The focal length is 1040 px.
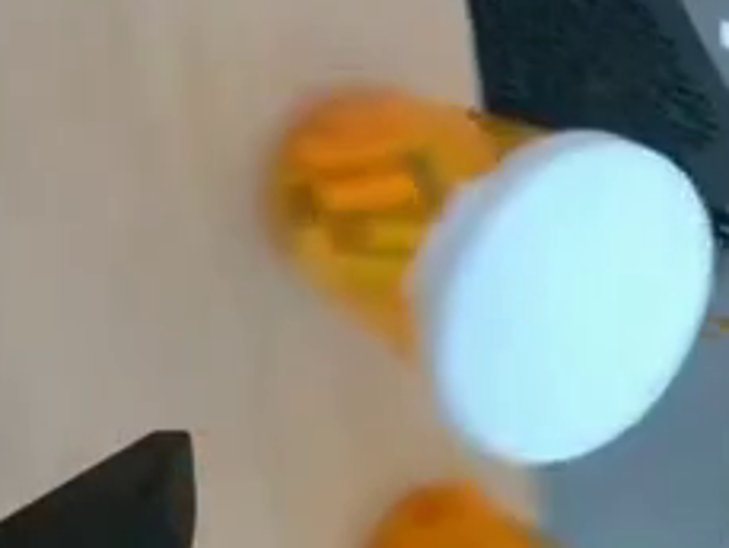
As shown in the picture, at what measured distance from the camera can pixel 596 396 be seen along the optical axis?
14.0cm

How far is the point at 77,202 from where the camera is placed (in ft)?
0.54

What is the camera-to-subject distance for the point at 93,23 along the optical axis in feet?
0.51

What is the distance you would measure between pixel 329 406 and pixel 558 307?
76 mm

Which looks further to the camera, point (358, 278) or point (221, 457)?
point (221, 457)

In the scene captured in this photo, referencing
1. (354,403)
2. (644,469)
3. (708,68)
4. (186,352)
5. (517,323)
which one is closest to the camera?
(517,323)

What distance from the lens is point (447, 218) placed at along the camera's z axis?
0.13 metres

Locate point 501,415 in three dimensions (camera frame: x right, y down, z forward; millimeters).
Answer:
(18, 18, 133)

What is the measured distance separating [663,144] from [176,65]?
695 mm

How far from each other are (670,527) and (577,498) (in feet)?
0.82

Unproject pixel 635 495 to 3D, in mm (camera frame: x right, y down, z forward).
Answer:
(460, 376, 1738)

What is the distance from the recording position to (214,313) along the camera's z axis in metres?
0.18

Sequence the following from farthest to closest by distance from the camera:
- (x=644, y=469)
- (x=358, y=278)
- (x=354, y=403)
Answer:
(x=644, y=469)
(x=354, y=403)
(x=358, y=278)

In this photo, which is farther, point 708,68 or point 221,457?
point 708,68

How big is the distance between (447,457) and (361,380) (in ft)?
0.10

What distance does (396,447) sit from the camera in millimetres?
209

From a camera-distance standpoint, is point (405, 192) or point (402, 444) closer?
point (405, 192)

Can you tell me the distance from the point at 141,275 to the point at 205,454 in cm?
3.8

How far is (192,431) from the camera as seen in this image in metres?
0.19

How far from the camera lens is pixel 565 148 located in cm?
12.8

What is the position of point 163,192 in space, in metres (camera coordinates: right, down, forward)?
(-0.033, -0.013, 0.169)

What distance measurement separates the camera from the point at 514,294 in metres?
0.13

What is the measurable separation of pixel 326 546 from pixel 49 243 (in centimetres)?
8.7
